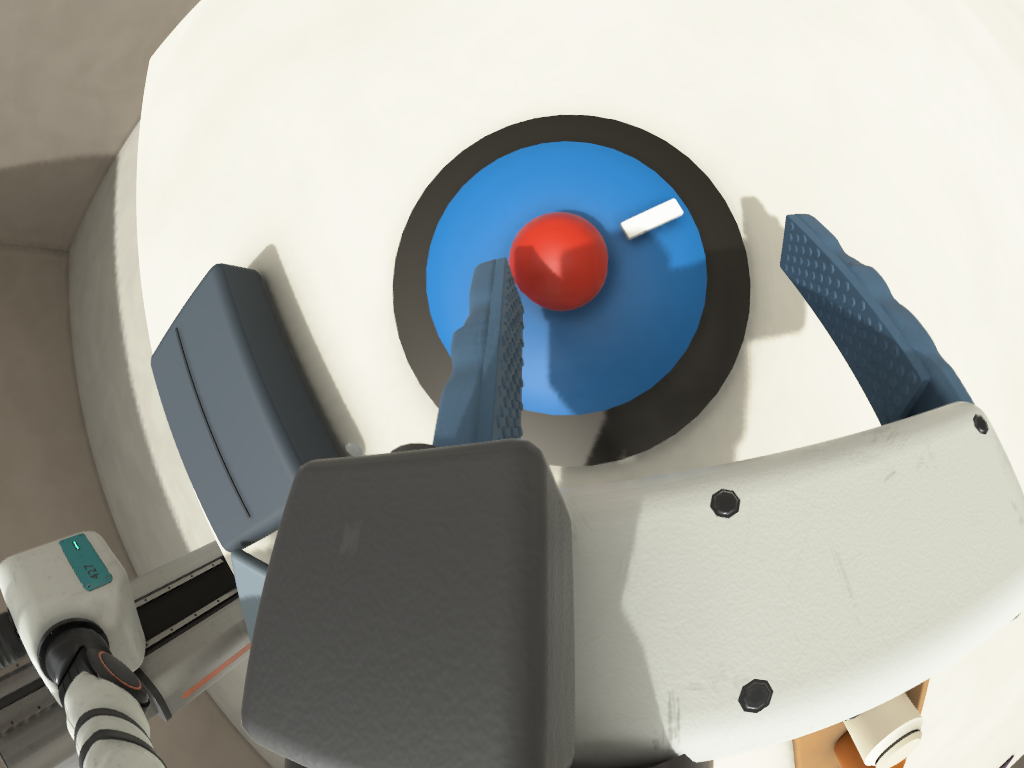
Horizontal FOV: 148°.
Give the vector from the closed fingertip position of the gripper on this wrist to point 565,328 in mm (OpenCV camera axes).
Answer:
(21, 11, 36)

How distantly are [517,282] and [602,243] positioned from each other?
0.04 m

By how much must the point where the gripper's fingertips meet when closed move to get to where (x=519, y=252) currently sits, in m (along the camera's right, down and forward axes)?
(0.001, -0.016, 0.016)

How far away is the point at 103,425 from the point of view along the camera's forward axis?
1.63 meters

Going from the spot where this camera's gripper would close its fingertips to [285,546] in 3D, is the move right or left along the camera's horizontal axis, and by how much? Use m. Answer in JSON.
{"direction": "left", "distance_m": 0.026}

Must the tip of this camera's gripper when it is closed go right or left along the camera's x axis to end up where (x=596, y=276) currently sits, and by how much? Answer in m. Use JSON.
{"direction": "right", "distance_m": 0.031}

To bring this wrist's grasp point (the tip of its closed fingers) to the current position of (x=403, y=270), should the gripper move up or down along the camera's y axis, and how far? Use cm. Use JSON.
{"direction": "up", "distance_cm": 2.8}

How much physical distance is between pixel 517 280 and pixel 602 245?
0.120 ft

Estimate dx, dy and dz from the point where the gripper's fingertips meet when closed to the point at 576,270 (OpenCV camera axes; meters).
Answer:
(0.022, -0.007, 0.009)

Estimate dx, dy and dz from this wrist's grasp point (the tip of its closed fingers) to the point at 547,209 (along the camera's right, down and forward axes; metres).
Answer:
(0.014, -0.043, 0.033)

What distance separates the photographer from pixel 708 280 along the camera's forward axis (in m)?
0.17

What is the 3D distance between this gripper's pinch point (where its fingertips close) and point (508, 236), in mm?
49

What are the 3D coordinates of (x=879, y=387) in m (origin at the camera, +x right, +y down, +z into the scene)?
(0.093, 0.001, 0.070)

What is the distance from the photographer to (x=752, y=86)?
0.17m

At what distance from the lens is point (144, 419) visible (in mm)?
1455

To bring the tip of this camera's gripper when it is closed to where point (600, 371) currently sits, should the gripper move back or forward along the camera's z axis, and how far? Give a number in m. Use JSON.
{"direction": "forward", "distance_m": 0.034}

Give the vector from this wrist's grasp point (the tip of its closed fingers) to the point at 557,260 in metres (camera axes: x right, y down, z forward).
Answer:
(0.015, -0.010, 0.008)

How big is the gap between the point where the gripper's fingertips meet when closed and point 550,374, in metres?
0.05

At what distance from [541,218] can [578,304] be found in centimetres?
3.8

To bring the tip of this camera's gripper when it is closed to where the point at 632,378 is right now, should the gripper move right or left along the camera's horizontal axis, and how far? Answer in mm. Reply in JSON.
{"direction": "right", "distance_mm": 50}
